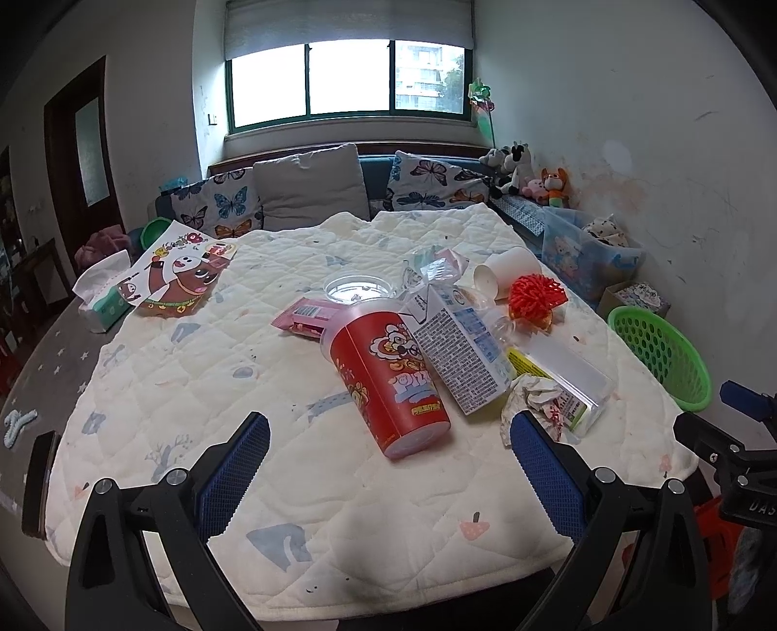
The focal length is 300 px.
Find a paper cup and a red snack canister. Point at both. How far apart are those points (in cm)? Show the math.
Paper cup: pixel (500, 270), depth ≈ 37.4 cm
Red snack canister: pixel (368, 342), depth ≈ 23.4 cm
Offset in the image plane ≈ 18.8 cm
Depth offset = 37.4 − 23.4 = 14.0 cm
Distance = √(offset in the image plane² + depth offset²) = √(18.8² + 14.0²) = 23.4 cm
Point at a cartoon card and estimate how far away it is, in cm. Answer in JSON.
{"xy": [179, 270], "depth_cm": 45.2}
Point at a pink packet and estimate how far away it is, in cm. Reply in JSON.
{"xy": [306, 318], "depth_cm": 33.1}
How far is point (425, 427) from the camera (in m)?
0.198
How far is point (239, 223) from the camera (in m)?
1.449
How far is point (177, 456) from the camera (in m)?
0.214
